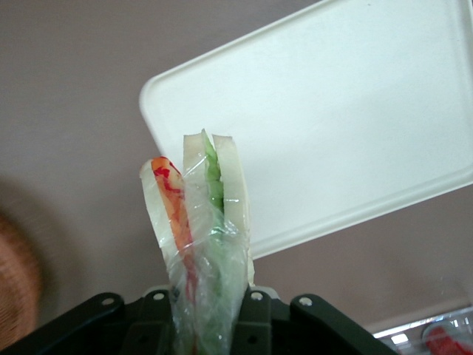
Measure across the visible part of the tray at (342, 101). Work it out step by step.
True span ≈ 26.7 cm
Edge pixels: (291, 15), (363, 220)
Span in the image = √((363 - 291)² + (220 - 15)²) = 217 px
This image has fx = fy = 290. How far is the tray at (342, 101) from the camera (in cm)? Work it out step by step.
Depth = focal length · true span / span in the image = 290 · 26.7 / 217 = 35.7 cm
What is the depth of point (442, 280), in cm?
40.3
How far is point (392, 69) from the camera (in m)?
0.33
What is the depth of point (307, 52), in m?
0.33
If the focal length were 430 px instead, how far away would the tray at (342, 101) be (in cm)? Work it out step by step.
Depth = focal length · true span / span in the image = 430 · 26.7 / 217 = 52.9 cm
